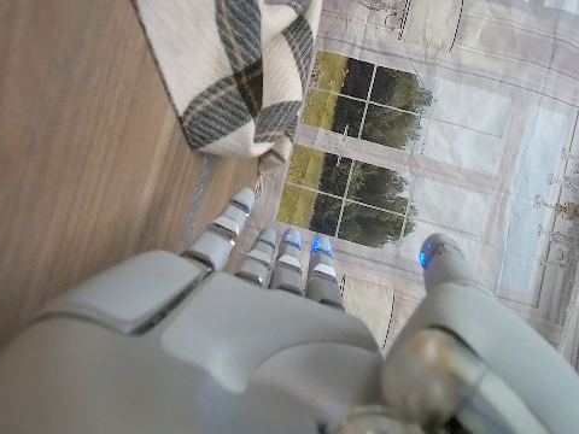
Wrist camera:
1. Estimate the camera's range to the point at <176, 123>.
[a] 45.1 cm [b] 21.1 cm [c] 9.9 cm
b
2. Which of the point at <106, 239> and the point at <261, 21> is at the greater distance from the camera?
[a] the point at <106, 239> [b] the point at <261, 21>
b
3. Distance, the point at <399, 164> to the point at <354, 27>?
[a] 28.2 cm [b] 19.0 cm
a
